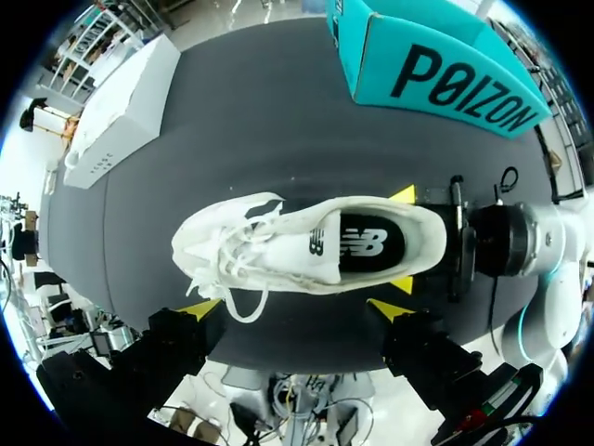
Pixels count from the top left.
**Question:** distance from camera to the point at (447,320) in meters? Number only.
**Answer:** 0.212

**Question:** Could you check if the shoe at (298,245) is closer to the camera than 0.32 m? True or false?
**Answer:** True

**Question:** What's the camera's distance to the point at (217,368) in meters? Number only.
**Answer:** 1.020

**Question:** How far does the point at (264,158) lie from the point of view of this shot in meters? Number only.
**Answer:** 0.249

**Question:** Please tell me the depth of the point at (292,187) as seen from the camera. Give it in meters. Number only.
**Answer:** 0.244

**Question:** Would the point at (200,241) be farther from the viewpoint than the point at (220,362)? True or false?
**Answer:** False

